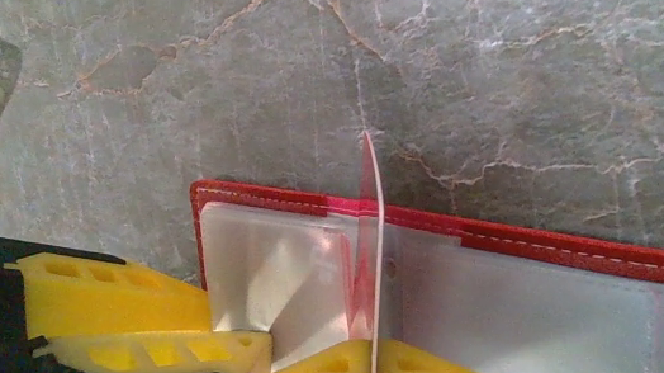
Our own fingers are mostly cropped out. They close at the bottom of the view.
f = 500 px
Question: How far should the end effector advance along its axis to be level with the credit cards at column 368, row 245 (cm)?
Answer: approx. 3.6cm

